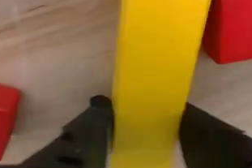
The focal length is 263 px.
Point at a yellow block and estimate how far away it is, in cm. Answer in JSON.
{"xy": [151, 74], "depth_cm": 7.8}
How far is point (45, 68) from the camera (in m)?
0.085
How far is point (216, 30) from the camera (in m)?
0.068
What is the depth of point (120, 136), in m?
0.088
